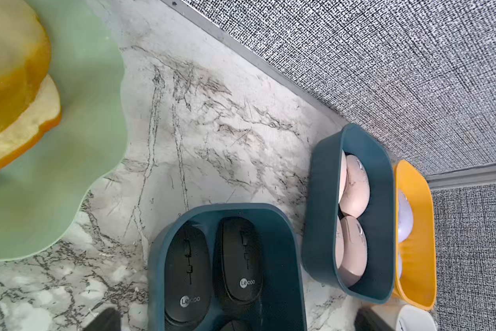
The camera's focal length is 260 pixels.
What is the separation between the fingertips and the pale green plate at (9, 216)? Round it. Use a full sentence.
The gap from the gripper tips to the pale green plate at (9, 216) is around 18 centimeters.
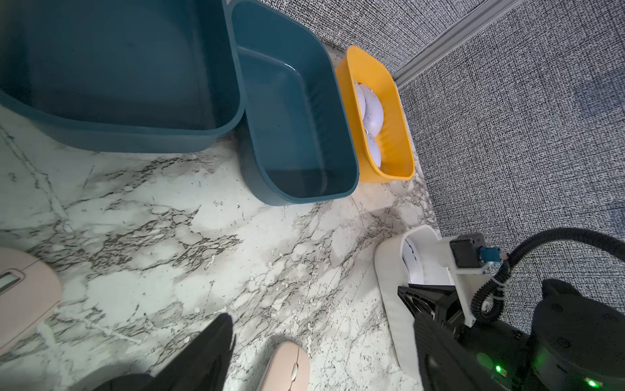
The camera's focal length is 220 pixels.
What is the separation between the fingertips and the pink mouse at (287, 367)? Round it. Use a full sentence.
The gap from the gripper tips to the pink mouse at (287, 367) is around 19 centimeters.
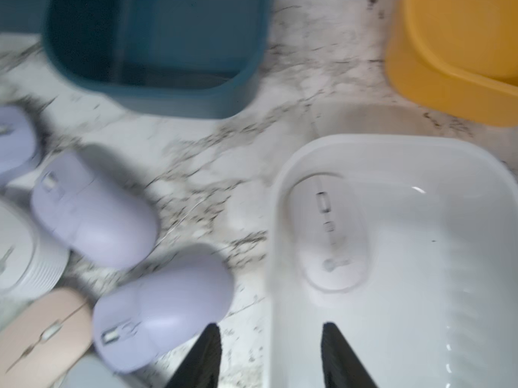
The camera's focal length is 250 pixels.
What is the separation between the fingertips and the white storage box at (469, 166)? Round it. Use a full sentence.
The gap from the gripper tips to the white storage box at (469, 166) is around 17 centimeters.
